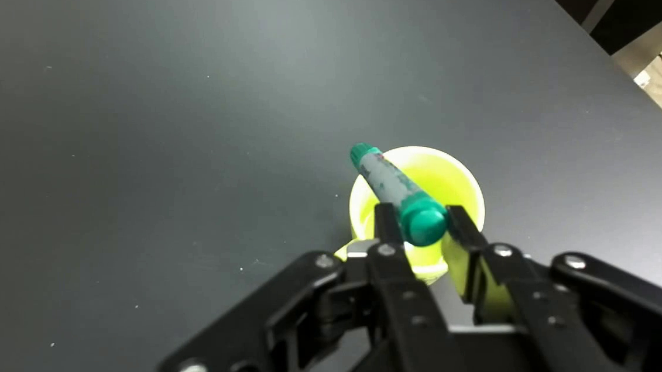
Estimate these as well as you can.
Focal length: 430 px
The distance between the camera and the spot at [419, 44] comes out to 43.5 centimetres.
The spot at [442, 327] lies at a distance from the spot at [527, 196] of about 32.1 centimetres.
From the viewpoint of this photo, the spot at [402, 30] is 44.2 centimetres away.
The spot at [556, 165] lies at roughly 38.1 centimetres from the camera.
